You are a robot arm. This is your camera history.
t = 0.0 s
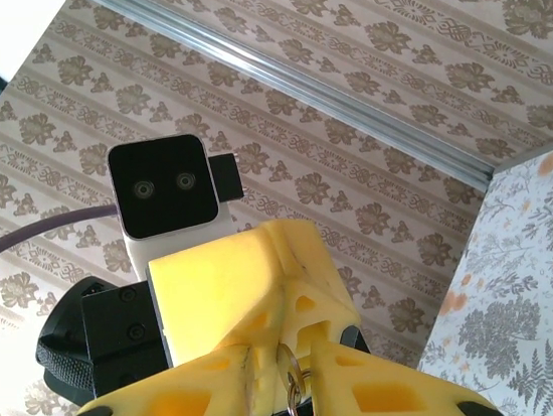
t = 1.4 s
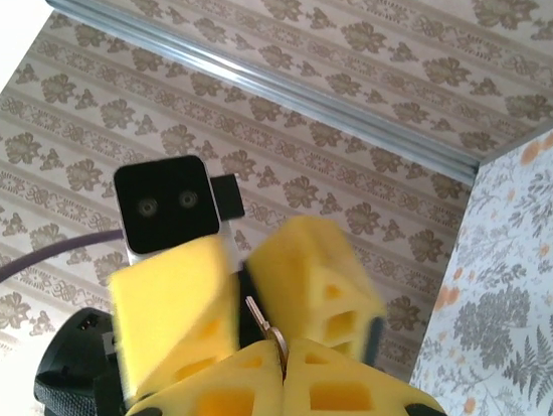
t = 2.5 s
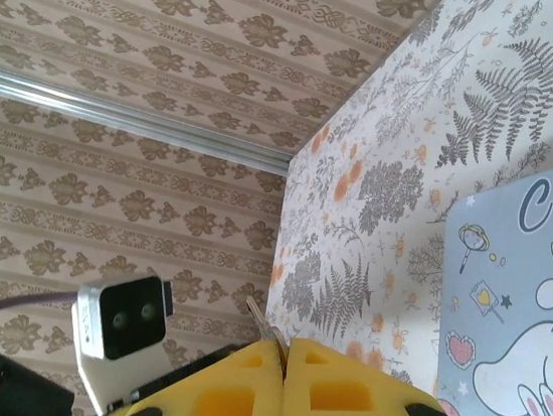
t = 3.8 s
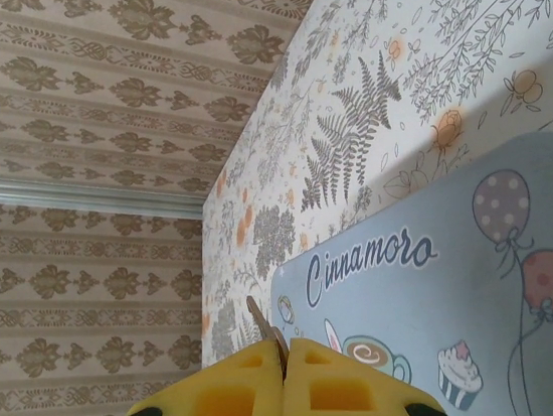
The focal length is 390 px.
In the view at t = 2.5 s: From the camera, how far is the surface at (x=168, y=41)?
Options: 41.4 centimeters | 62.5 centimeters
62.5 centimeters

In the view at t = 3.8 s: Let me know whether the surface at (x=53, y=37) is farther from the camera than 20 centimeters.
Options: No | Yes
Yes

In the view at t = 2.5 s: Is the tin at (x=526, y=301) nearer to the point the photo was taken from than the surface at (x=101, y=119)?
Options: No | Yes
Yes

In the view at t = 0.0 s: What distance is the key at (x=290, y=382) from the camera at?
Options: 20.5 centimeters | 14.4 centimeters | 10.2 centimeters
10.2 centimeters

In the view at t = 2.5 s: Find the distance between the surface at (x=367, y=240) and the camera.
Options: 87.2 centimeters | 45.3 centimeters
45.3 centimeters

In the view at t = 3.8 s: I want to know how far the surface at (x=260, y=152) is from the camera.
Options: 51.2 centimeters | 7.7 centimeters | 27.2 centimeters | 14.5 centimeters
51.2 centimeters

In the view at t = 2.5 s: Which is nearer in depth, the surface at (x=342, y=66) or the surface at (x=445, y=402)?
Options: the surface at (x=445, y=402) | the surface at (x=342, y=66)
the surface at (x=445, y=402)

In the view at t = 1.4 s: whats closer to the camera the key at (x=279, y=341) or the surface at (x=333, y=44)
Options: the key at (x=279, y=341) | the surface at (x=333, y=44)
the key at (x=279, y=341)

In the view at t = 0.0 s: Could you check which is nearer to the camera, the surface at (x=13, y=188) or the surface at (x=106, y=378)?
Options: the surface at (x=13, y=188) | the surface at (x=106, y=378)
the surface at (x=106, y=378)

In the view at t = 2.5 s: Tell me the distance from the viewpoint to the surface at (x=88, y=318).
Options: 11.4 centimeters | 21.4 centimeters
21.4 centimeters

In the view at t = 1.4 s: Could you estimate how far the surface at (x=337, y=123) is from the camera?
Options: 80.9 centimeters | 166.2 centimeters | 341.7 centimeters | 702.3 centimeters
80.9 centimeters

